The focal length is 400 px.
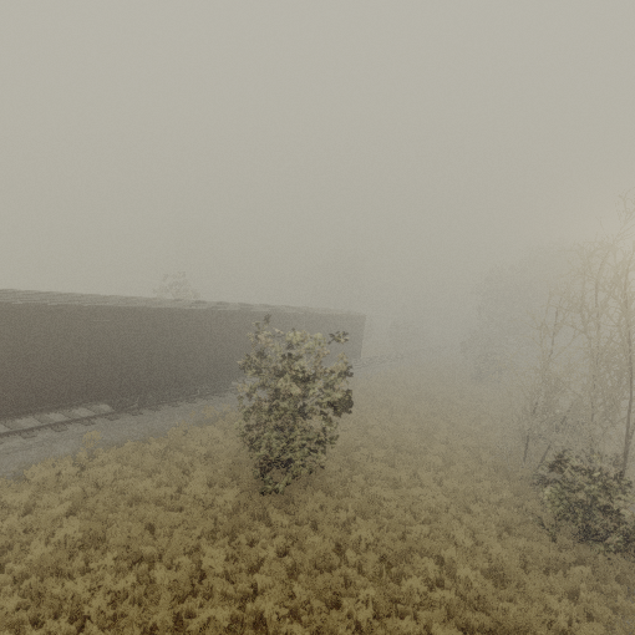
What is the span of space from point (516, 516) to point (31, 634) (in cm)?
1286

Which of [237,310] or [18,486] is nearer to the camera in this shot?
[18,486]

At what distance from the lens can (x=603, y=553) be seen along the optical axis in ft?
37.1

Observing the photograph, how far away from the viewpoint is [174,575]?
26.7ft

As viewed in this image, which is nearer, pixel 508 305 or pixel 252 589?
pixel 252 589

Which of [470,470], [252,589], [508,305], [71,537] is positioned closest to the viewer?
[252,589]

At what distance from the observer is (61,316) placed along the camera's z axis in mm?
13357

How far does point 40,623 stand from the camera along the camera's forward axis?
712 cm

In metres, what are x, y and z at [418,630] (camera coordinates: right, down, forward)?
(2.06, 6.43, 7.89)

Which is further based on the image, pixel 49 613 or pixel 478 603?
pixel 478 603

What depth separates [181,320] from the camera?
57.7 feet

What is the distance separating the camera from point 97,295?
1562 centimetres

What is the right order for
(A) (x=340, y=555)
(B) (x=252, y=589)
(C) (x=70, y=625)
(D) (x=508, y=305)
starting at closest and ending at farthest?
(C) (x=70, y=625) < (B) (x=252, y=589) < (A) (x=340, y=555) < (D) (x=508, y=305)

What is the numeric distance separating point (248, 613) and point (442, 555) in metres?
5.24

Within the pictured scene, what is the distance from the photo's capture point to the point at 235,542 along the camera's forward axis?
9792 millimetres

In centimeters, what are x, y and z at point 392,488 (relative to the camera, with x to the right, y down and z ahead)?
(274, 632, 1438)

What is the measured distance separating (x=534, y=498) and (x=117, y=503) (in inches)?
558

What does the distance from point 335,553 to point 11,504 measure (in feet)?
28.6

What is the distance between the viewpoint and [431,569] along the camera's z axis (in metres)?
9.53

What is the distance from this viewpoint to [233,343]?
67.8 feet

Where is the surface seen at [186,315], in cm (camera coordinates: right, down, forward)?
(-597, -2, 1784)
